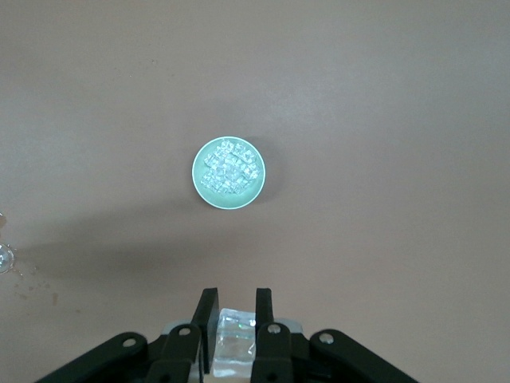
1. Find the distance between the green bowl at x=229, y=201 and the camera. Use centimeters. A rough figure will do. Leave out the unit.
60
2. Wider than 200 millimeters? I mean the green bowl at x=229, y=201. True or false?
False.
